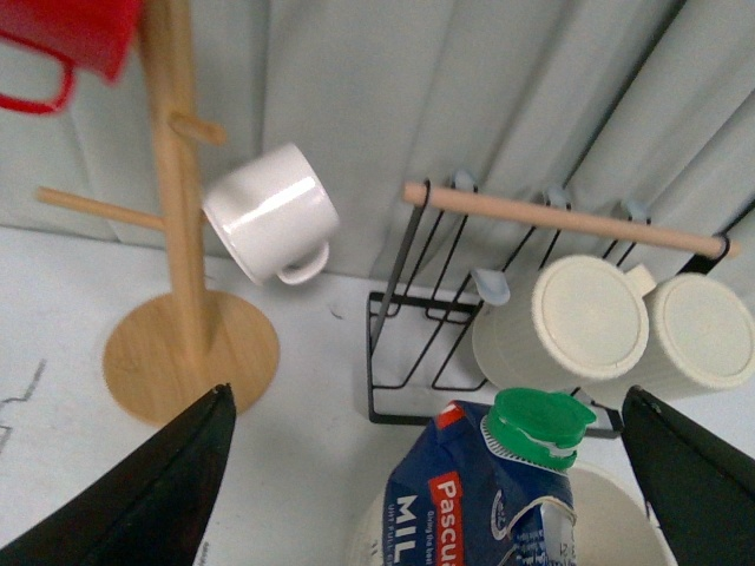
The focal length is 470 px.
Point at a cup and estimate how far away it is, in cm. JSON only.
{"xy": [271, 212], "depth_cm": 27.2}
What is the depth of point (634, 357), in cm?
26.6
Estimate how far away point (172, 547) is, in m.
0.08
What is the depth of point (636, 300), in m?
0.28
